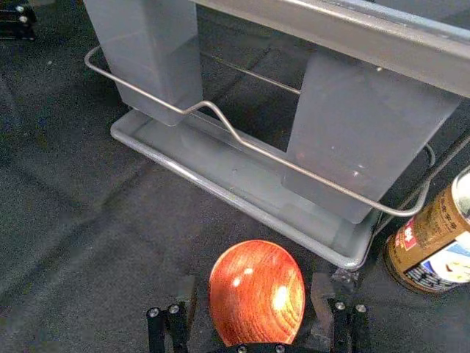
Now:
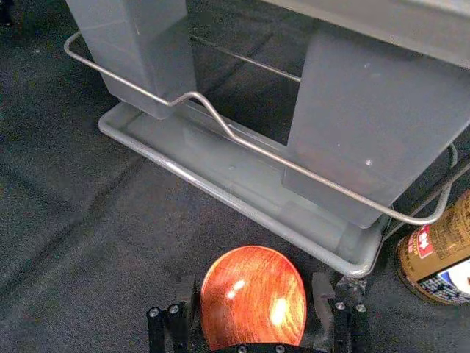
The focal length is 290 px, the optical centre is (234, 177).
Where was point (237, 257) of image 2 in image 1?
[241, 251]
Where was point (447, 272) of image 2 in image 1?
[429, 261]
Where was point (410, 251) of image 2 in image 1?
[397, 245]
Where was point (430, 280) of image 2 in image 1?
[415, 270]
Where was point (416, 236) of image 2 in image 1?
[402, 231]
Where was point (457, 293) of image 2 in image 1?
[438, 281]
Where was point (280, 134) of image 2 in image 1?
[278, 141]
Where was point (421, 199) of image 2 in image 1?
[404, 196]
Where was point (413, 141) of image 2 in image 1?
[395, 143]
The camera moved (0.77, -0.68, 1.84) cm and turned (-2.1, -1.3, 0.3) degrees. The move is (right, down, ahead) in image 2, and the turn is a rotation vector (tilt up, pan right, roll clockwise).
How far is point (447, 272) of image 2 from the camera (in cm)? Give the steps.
Same point in image 1: (429, 261)
Lens distortion: small
With the camera's turn undone = (429, 261) rotated by (2.1, 1.3, -0.3) degrees = (437, 250)
Parallax in y = 250 − 272 = -22 px
Pixels from centre = 250 − 177 = 73 px
Depth = (focal length × move down − pixels from centre × move ahead) ÷ parallax = (290 × (-0.68) − 73 × 1.84) ÷ (-22) = (-197.2 − 134.32) ÷ (-22) = -331.52 ÷ (-22) = 15.1 cm
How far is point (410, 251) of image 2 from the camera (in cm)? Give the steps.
Same point in image 1: (397, 245)
Lens distortion: small
With the camera's turn undone = (397, 245) rotated by (2.1, 1.3, -0.3) degrees = (405, 234)
Parallax in y = 234 − 251 = -17 px
Pixels from centre = 234 − 177 = 57 px
Depth = (focal length × move down − pixels from centre × move ahead) ÷ parallax = (290 × (-0.68) − 57 × 1.84) ÷ (-17) = (-197.2 − 104.88) ÷ (-17) = -302.08 ÷ (-17) = 17.8 cm
